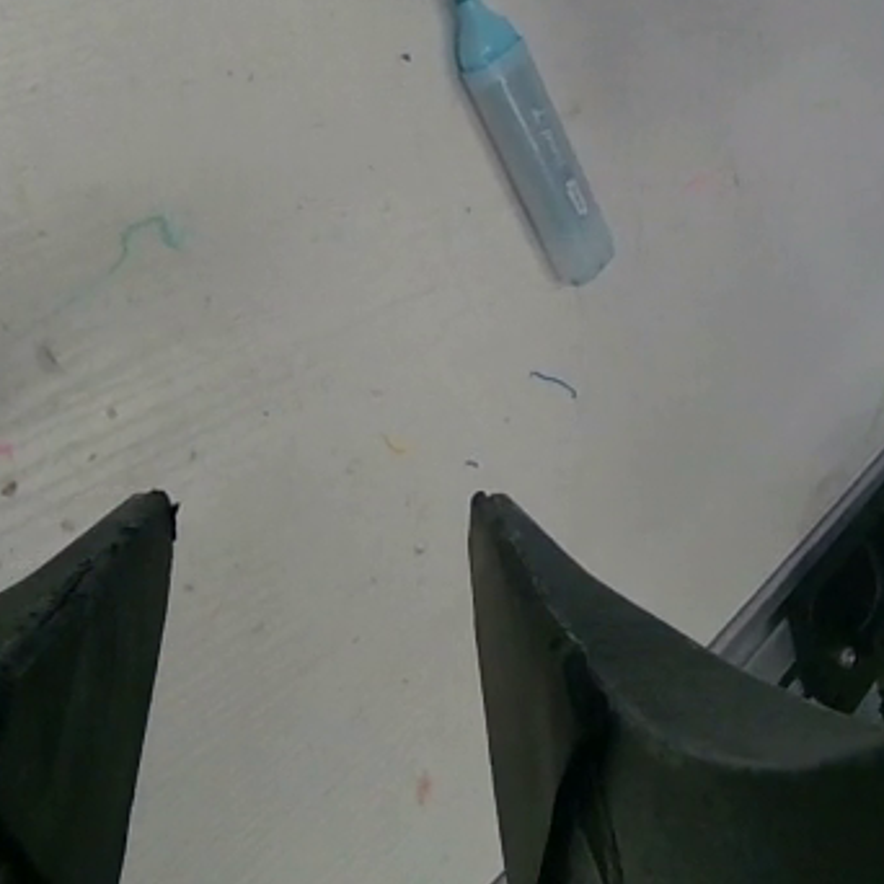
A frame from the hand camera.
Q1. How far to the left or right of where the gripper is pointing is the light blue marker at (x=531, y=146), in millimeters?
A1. right by 54 mm

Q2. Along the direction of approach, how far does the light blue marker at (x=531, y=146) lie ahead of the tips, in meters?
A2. ~0.164 m

